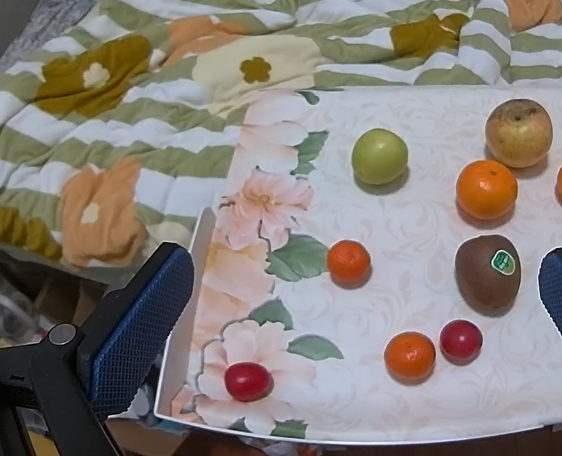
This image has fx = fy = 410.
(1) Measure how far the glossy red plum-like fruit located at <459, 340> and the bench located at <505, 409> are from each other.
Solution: 68 millimetres
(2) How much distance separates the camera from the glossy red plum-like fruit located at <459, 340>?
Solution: 275 millimetres
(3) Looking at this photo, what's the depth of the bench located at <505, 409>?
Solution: 254 millimetres
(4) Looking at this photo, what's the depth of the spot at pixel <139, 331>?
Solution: 93 millimetres
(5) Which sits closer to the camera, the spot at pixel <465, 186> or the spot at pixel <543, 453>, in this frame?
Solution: the spot at pixel <465, 186>
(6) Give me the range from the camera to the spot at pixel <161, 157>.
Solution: 748 millimetres
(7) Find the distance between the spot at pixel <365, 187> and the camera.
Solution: 397 millimetres
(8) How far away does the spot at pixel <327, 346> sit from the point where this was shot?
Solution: 320 millimetres
